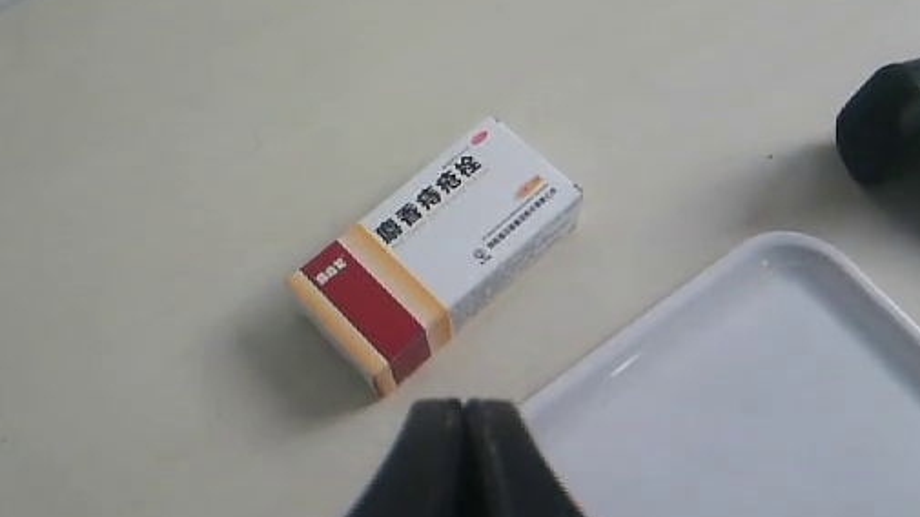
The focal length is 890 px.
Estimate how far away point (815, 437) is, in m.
0.368
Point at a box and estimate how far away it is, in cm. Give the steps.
Location: (396, 286)
Edge pixels: (332, 341), (544, 156)
Apparent size = √((544 - 332)² + (341 - 156)²) = 281 px
Actual size ≈ 12.3 cm
Distance from the camera = focal length × actual size / apparent size = 890 × 12.3 / 281 = 39.0 cm
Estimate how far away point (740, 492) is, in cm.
36.0
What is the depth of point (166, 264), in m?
0.420
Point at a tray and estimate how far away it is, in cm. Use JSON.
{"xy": [787, 459], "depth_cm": 36.5}
